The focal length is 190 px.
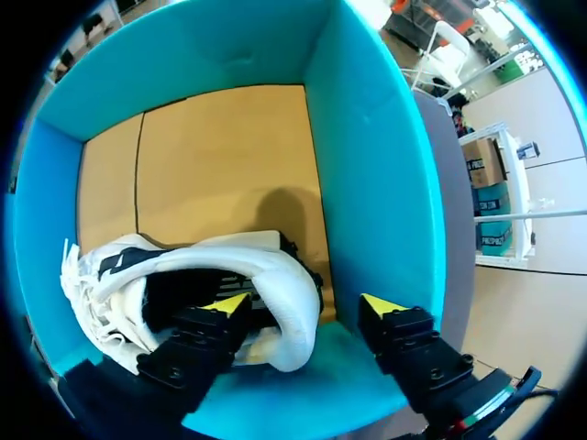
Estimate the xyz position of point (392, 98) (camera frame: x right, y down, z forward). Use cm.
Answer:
(4.2, -6.3, 7.3)

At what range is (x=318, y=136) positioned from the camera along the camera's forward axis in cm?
17.7

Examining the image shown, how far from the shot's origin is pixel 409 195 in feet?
0.262

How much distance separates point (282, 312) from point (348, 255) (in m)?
0.091

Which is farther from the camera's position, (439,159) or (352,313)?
(439,159)

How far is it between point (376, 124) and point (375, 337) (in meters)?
0.111

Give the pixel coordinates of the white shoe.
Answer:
[267, 266]

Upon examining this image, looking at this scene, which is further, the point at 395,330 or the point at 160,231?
the point at 160,231

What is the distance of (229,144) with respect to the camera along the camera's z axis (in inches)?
6.94

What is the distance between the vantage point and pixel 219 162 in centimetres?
17.4

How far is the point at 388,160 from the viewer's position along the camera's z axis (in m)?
0.090

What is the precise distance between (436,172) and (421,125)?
2.3 centimetres

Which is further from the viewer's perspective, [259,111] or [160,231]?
[259,111]

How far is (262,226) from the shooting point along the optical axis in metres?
0.183

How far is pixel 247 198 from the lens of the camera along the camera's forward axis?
0.180 m

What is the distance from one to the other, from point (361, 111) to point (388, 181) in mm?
49

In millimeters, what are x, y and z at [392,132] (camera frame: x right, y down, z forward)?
(43, -46, 82)

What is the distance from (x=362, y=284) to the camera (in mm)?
136
